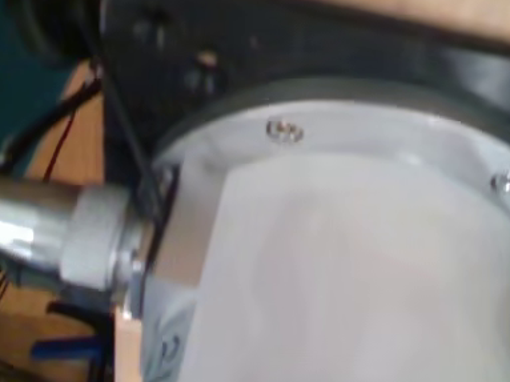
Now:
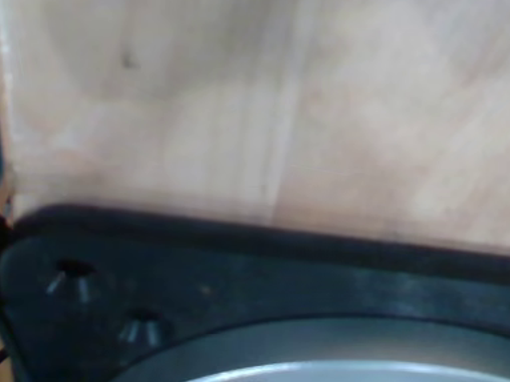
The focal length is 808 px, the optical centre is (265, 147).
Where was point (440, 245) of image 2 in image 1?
[438, 23]
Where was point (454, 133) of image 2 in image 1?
out of view
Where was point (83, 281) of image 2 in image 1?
[161, 30]
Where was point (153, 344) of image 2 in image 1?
[210, 92]
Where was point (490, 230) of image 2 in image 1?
[479, 11]
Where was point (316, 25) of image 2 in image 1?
out of view
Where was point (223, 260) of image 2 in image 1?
[268, 14]
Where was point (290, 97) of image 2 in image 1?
out of view
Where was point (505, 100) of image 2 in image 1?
out of view
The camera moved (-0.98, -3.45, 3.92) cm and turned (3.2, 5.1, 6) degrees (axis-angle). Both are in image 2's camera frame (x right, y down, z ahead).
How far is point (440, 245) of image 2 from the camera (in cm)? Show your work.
In image 1: (438, 23)
Lens distortion: small
Without the rotation = (438, 23) rotated by (-3.2, -5.1, -6) degrees = (352, 57)
Disparity in y = 57 − 245 = -188 px
Pixels from centre = 57 − 147 = -90 px
Depth = (focal length × move down − pixels from centre × move ahead) / disparity = (808 × (-3.45) − (-90) × 3.92) / (-188) = (-2787.6 − (-352.8)) / (-188) = -2434.8 / (-188) = 13.0 cm
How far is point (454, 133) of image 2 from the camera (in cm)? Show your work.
In image 1: out of view, so can't triangulate
Estimated depth ≈ 11.3 cm
